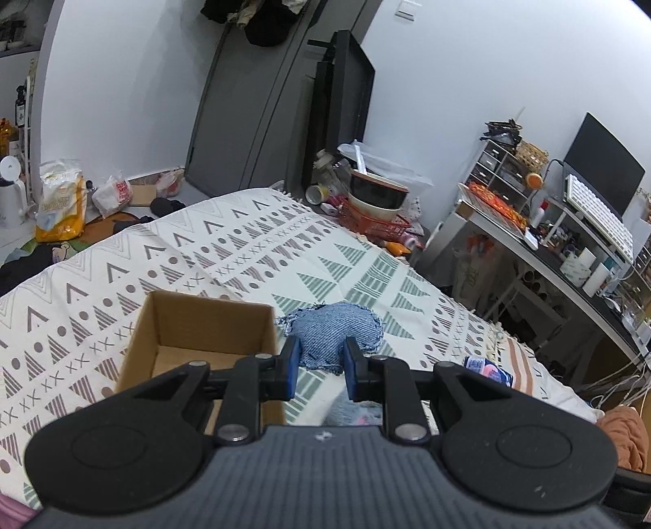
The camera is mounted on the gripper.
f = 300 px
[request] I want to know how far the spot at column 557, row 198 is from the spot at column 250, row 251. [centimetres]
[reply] approx. 94.1 centimetres
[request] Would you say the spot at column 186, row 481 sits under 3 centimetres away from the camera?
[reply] no
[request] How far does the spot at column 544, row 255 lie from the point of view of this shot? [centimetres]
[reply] approx. 65.1 centimetres
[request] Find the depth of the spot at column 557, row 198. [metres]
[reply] approx. 0.745 metres
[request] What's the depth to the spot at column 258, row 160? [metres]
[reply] approx. 1.404 metres
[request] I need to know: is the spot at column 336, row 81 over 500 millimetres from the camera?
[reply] yes
